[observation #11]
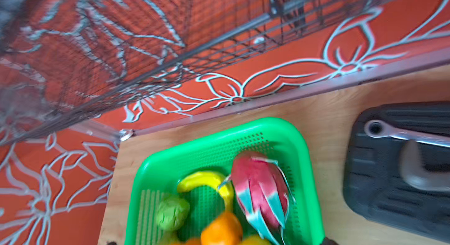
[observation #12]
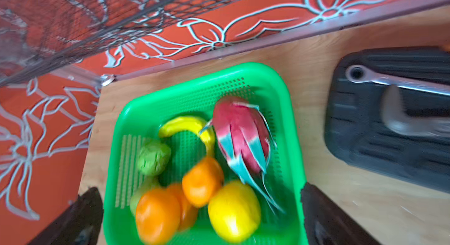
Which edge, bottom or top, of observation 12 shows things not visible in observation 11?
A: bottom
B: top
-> A
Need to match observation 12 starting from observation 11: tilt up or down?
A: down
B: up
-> A
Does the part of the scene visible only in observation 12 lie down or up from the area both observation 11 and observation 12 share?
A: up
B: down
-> B
